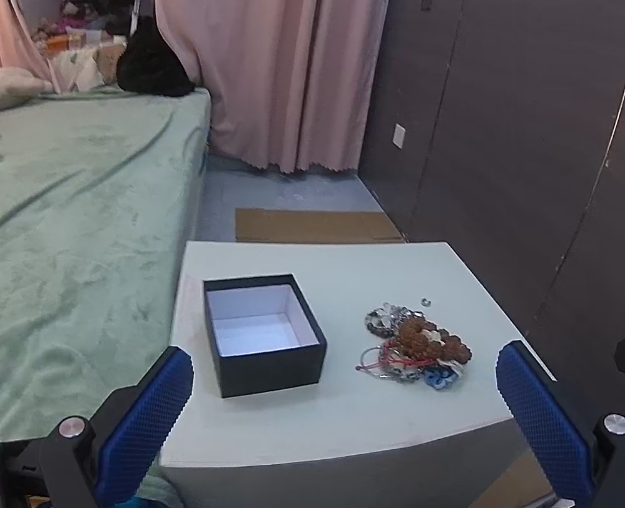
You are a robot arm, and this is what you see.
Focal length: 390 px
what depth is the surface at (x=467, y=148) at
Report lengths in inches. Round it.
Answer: 45in
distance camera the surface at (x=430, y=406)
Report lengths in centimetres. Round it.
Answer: 37cm
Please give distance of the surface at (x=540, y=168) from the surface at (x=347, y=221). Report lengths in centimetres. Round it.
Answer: 96cm
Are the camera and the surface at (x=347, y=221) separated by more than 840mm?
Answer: yes
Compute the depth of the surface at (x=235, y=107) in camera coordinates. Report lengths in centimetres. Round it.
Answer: 180cm
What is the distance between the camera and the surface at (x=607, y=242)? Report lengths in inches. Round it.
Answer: 25in
